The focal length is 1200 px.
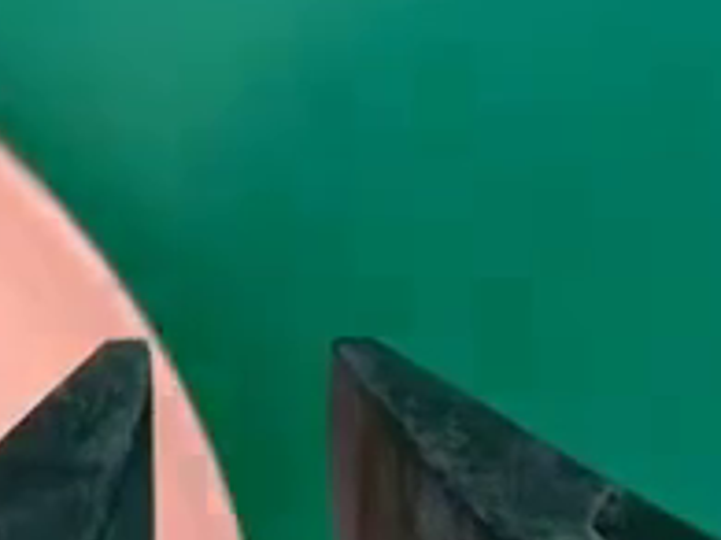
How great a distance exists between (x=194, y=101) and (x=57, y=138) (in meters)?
0.020

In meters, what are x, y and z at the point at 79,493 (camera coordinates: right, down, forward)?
(-0.017, 0.014, 0.072)

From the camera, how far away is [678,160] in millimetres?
167

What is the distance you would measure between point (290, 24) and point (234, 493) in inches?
2.53

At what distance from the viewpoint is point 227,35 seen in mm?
161

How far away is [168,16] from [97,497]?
101 millimetres

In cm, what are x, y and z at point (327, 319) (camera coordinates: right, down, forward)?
(-0.5, 0.7, 16.5)

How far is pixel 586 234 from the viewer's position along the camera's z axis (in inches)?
6.57

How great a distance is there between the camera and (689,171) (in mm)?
167

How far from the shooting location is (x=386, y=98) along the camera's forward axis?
6.44 inches

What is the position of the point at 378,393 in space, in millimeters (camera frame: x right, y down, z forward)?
(1, 9, 90)

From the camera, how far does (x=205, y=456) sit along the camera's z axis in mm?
151

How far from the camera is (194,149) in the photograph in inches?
6.37

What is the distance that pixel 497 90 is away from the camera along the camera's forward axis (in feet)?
0.541

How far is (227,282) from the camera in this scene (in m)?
0.163

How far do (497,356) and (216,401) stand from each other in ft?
0.124
